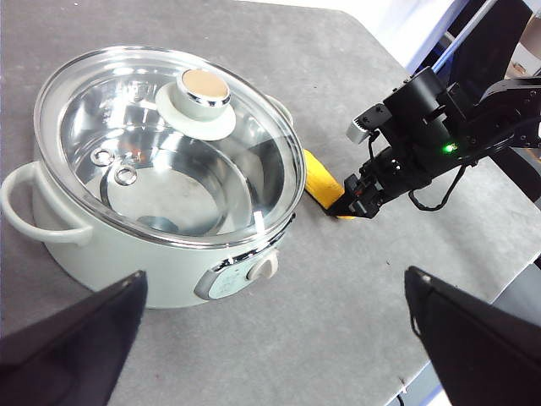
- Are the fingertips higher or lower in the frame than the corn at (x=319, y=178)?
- lower
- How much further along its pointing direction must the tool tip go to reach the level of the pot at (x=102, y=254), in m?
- 0.151m
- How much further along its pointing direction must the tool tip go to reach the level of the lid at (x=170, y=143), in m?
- 0.332m
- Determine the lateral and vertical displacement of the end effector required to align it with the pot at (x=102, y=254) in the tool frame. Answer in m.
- 0.134m left, 0.069m down
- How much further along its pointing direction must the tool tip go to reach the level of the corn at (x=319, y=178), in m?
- 0.418m
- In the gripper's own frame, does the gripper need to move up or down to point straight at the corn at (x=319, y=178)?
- down
